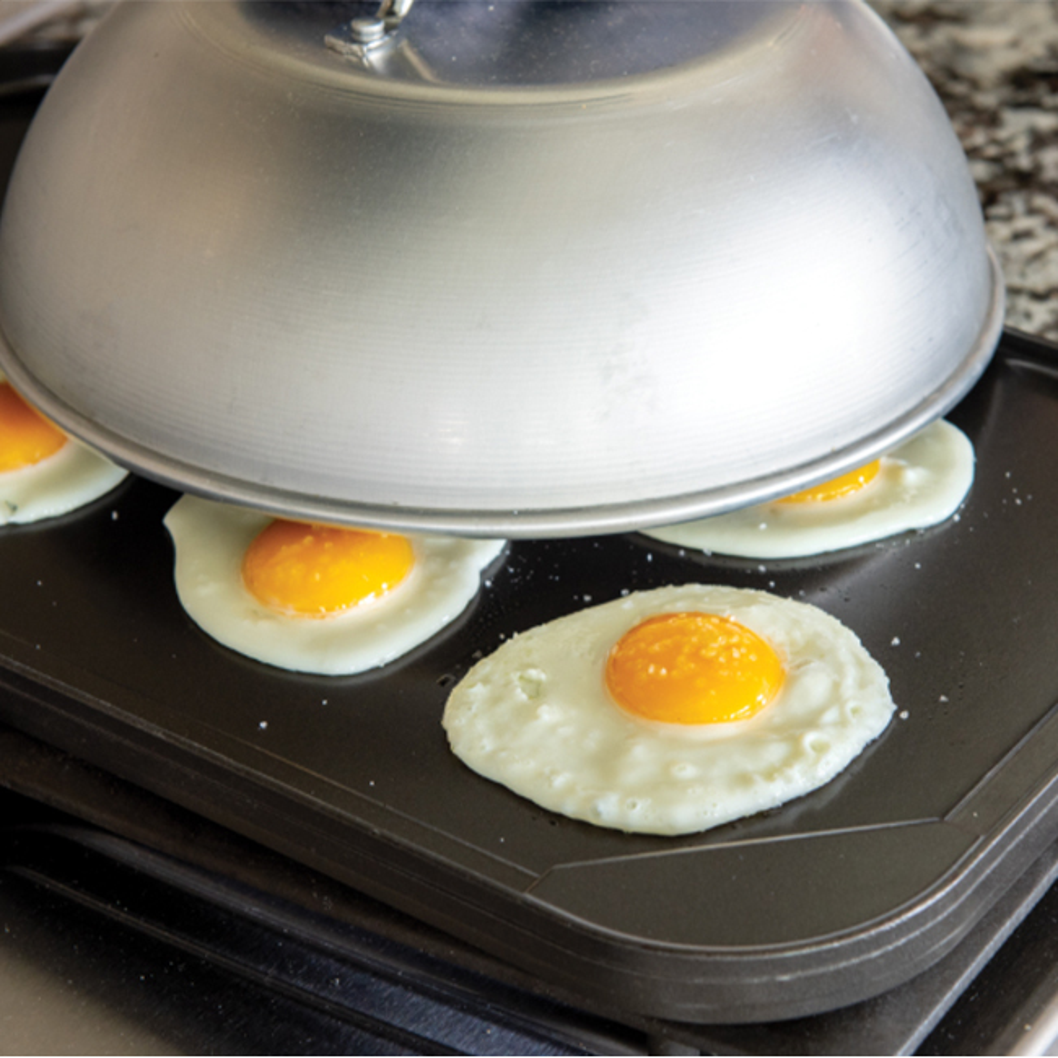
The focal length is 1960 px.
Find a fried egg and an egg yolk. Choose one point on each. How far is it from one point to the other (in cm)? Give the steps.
Fried egg: at (671, 708), depth ≈ 45.2 cm
Egg yolk: at (692, 669), depth ≈ 45.4 cm
Difference across the image ≈ 1.0 cm
Depth difference = 45.4 - 45.2 = 0.2 cm
Total distance = √(difference across the image² + depth difference²) = √(1.0² + 0.2²) = 1.0 cm
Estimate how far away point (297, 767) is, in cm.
45.2
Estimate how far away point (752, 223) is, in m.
0.443
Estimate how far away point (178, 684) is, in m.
0.476
